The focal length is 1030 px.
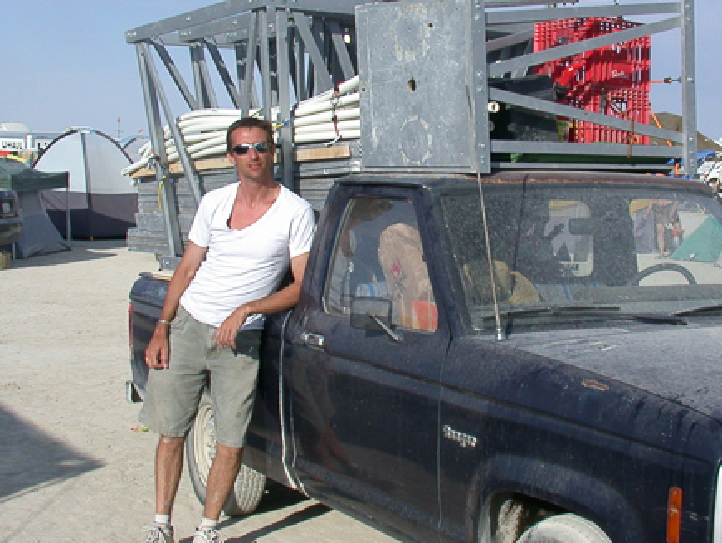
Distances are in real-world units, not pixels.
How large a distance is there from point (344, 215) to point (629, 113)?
2036 mm

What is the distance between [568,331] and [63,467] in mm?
3609

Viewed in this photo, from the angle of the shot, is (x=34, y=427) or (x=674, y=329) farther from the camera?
(x=34, y=427)

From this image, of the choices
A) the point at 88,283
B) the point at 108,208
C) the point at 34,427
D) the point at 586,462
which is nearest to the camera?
the point at 586,462

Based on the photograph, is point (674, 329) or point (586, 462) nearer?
point (586, 462)

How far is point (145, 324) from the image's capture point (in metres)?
5.78

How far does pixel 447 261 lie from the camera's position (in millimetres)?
3783

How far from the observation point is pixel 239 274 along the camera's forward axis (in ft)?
15.3

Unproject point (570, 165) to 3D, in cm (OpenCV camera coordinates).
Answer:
(95, -48, 465)

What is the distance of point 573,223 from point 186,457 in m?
2.63

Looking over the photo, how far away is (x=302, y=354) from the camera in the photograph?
4.40m

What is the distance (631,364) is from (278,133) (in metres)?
3.02

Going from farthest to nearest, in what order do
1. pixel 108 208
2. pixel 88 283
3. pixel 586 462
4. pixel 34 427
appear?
pixel 108 208, pixel 88 283, pixel 34 427, pixel 586 462

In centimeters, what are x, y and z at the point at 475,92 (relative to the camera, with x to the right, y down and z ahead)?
(46, -72, 413)

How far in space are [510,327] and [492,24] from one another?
2375mm

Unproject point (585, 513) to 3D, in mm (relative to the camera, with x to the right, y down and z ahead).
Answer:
(641, 692, 2934)

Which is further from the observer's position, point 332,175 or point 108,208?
point 108,208

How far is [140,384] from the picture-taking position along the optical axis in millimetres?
6047

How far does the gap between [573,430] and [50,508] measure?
129 inches

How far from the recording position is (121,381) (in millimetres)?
8495

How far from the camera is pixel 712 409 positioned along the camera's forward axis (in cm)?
272

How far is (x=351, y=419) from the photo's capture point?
4.06 metres

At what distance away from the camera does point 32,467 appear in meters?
6.08
